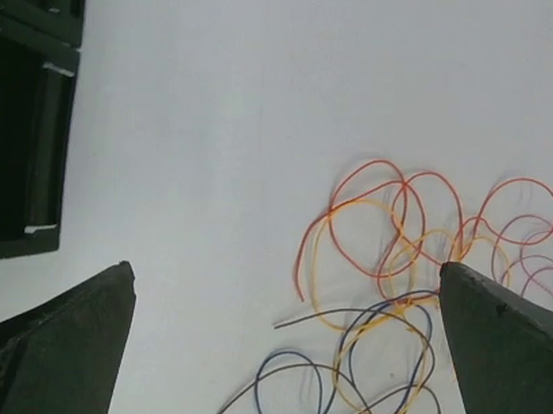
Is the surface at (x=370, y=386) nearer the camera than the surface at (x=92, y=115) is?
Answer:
Nope
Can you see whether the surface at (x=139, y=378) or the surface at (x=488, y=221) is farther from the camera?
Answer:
The surface at (x=488, y=221)
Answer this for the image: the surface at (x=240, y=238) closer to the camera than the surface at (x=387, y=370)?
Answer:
Yep
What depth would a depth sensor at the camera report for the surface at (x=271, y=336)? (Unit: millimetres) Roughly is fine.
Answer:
~402 millimetres
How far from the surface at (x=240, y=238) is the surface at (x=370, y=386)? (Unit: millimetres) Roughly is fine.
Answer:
~175 millimetres
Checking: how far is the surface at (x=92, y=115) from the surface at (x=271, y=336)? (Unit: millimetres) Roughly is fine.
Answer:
~204 millimetres
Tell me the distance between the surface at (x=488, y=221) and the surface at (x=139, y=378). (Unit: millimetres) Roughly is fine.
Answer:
~325 millimetres
